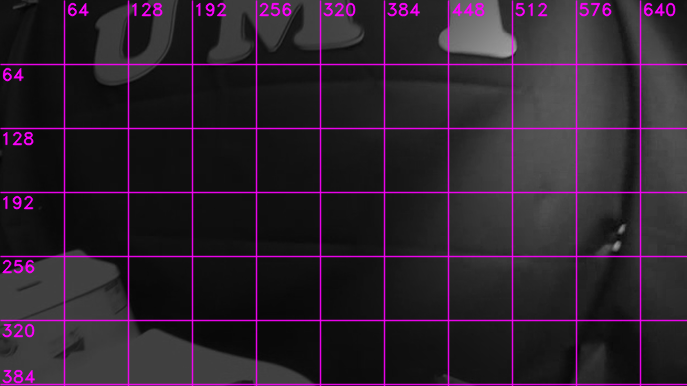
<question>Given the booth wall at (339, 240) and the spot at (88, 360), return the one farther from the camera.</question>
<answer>the booth wall at (339, 240)</answer>
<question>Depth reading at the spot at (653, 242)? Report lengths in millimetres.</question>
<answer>563 millimetres</answer>
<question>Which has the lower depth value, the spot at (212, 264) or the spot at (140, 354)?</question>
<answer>the spot at (140, 354)</answer>
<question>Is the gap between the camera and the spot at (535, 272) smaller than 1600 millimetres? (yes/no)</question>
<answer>yes</answer>
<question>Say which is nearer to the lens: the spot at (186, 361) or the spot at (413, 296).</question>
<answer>the spot at (186, 361)</answer>
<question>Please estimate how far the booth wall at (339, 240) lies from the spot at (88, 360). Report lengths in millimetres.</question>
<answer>580 millimetres</answer>
